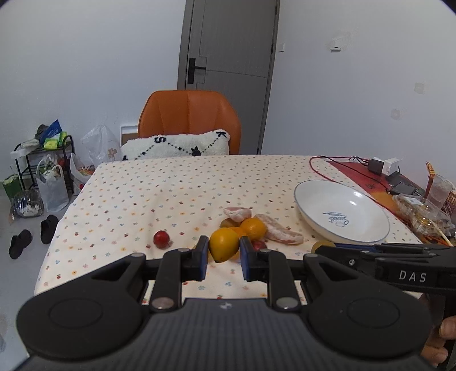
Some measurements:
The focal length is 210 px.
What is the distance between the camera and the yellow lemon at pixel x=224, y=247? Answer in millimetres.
144 mm

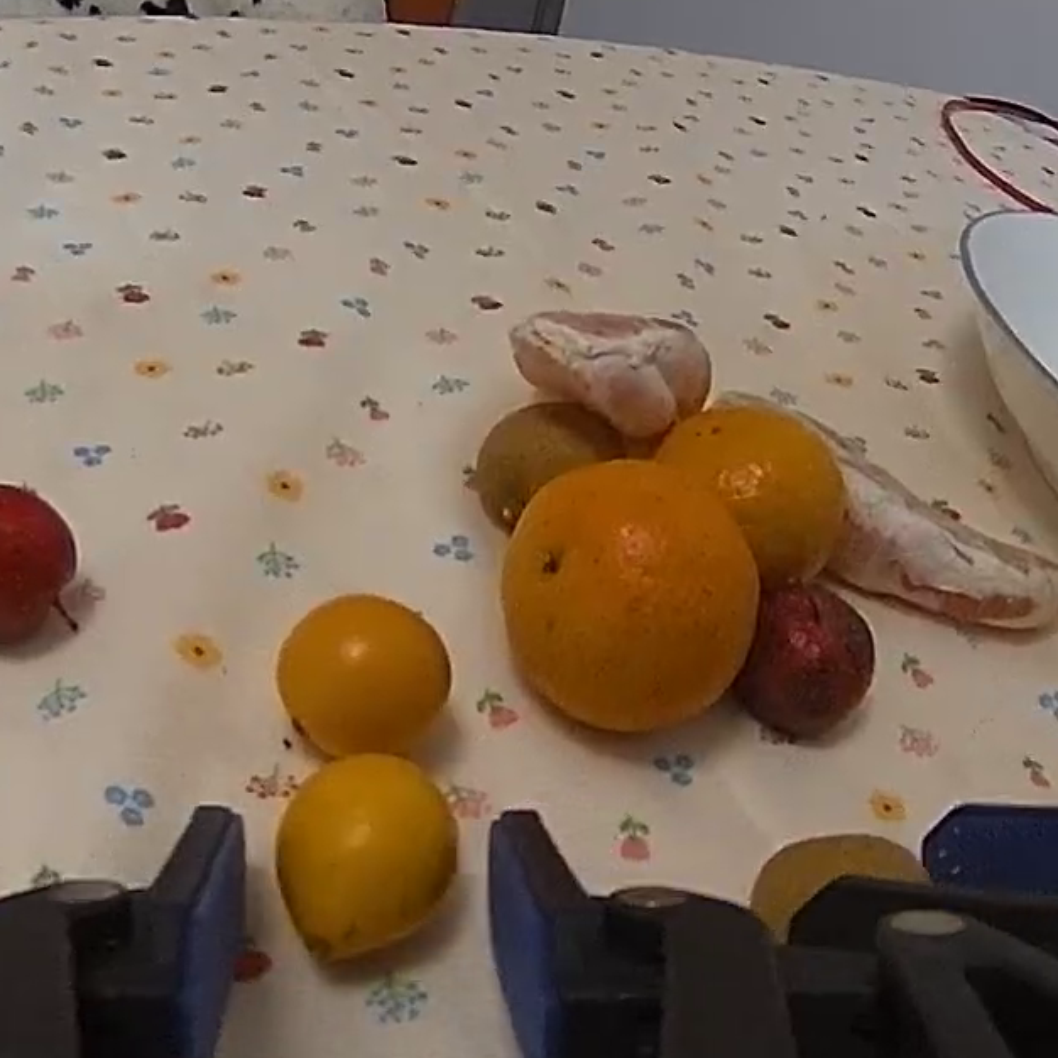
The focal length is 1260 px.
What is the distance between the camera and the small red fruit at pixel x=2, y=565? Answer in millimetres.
187 mm

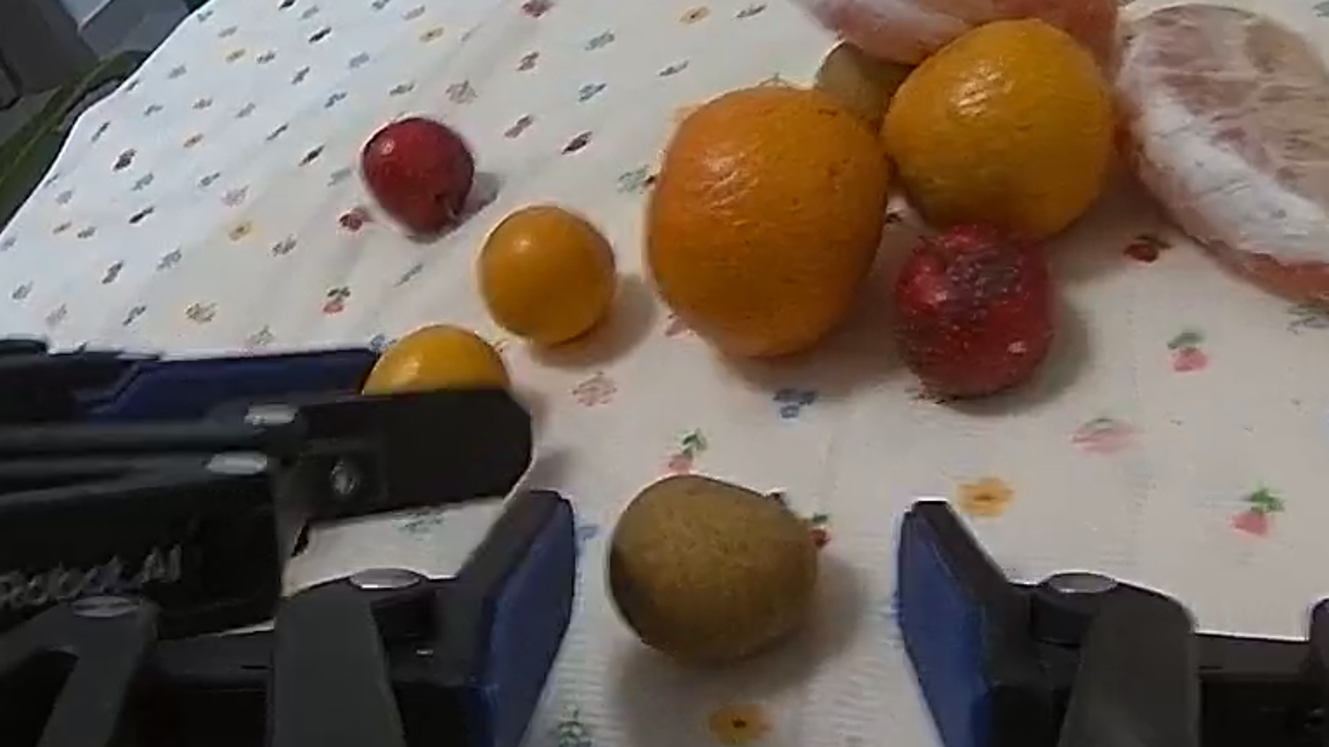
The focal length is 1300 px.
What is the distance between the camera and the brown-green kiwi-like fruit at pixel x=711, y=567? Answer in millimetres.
158 mm

